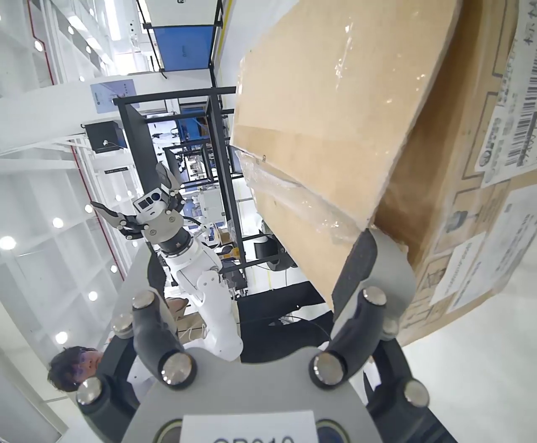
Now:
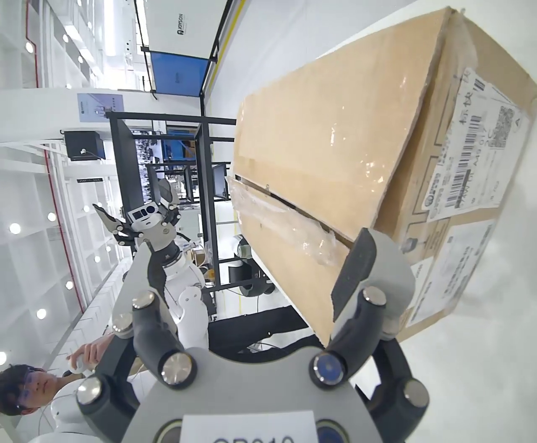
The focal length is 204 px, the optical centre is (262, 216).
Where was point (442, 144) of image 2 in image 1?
[503, 74]
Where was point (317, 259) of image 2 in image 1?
[333, 237]
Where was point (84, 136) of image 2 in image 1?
[104, 127]
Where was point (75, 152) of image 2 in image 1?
[98, 144]
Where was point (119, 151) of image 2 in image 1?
[132, 137]
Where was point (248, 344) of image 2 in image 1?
[278, 317]
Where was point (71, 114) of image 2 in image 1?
[88, 107]
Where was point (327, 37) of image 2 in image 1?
out of view
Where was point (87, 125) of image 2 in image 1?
[105, 116]
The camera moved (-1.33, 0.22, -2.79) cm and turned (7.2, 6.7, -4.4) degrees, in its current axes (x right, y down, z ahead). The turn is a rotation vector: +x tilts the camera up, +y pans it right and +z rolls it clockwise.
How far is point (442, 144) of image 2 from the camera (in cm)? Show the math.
In image 1: (503, 74)
Lens distortion: too large to triangulate
Depth ≈ 11.5 cm
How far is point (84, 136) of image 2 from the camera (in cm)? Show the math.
In image 1: (104, 127)
Lens distortion: too large to triangulate
Depth ≈ 278.6 cm
